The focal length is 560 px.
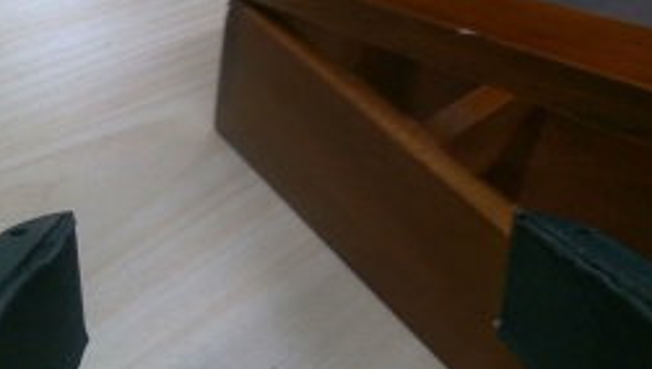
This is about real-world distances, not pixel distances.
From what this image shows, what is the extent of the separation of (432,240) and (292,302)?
0.140ft

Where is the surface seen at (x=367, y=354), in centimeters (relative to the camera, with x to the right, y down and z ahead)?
(1.1, 4.6, 15.3)

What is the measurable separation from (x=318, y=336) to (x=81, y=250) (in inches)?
2.77

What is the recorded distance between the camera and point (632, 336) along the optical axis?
2.89 inches

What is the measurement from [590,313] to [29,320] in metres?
0.073

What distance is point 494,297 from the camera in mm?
124

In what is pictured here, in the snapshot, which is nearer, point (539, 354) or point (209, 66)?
point (539, 354)

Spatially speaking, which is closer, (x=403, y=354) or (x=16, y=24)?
(x=403, y=354)

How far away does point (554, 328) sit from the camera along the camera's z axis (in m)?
0.088

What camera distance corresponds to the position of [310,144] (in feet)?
0.520

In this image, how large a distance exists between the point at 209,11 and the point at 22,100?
3.45 inches

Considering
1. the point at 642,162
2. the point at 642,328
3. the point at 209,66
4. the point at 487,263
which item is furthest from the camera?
the point at 209,66

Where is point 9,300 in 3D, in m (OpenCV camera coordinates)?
(-0.037, 0.014, 0.061)

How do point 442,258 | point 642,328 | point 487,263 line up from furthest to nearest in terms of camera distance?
point 442,258, point 487,263, point 642,328

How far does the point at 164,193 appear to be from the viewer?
0.170 meters

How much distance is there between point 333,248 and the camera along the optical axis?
169 mm

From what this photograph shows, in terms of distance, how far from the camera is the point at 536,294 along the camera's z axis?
9.2 cm

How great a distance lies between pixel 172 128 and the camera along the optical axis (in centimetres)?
18.7

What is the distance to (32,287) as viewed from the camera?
67 millimetres

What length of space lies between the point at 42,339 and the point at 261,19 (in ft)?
0.357

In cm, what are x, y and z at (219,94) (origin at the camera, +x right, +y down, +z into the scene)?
(-3.5, -2.9, 17.9)

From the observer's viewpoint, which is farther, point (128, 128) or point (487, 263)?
point (128, 128)

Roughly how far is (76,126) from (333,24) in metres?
0.095
